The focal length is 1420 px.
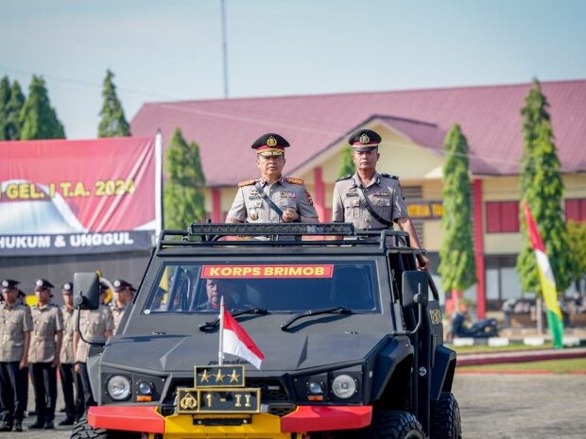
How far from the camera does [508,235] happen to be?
5649 cm

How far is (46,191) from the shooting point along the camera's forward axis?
23038 millimetres

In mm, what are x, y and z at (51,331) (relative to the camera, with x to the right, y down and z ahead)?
(-3089, 1439, 18165)

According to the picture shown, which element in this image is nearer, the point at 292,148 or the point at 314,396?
the point at 314,396

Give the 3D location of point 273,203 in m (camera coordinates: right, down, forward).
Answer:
(-0.15, -0.13, 11.06)

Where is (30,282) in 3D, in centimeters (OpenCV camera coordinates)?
(-423, 102, 2291)

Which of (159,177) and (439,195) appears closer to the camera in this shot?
(159,177)

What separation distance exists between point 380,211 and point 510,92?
168 feet

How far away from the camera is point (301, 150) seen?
2365 inches

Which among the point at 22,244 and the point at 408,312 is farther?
the point at 22,244

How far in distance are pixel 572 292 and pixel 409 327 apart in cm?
4830

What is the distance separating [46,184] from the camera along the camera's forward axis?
23.1 meters

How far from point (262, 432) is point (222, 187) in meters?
50.5

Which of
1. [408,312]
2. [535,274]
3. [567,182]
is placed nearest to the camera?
[408,312]

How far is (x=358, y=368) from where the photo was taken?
810 centimetres

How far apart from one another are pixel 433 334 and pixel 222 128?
53472mm

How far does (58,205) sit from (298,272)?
556 inches

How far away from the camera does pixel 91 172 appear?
74.8 feet

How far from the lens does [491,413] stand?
17896 mm

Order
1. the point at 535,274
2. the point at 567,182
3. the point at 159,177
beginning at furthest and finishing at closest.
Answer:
the point at 567,182 → the point at 535,274 → the point at 159,177

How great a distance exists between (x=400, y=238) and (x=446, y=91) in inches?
2079

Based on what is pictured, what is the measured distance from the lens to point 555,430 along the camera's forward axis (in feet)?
50.8

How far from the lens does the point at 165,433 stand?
792cm
